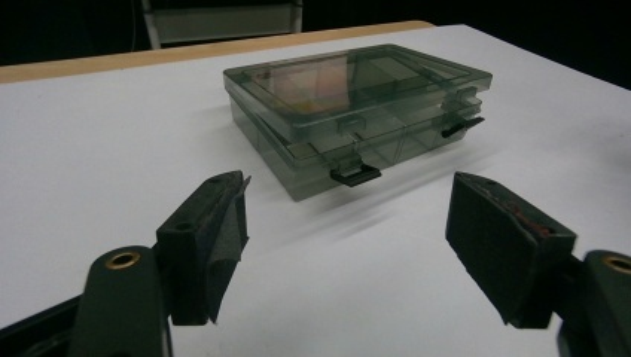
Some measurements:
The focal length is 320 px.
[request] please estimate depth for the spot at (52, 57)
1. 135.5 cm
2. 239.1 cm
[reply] 1. 135.5 cm
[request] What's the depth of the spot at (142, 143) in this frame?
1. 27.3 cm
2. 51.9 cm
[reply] 1. 27.3 cm
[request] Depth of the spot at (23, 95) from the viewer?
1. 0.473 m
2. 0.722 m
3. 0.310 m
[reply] 3. 0.310 m
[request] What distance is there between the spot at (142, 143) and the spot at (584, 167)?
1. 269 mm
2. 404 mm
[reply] 2. 404 mm
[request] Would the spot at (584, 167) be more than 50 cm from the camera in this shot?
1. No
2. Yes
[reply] 1. No
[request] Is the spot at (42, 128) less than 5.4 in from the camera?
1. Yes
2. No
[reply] 2. No
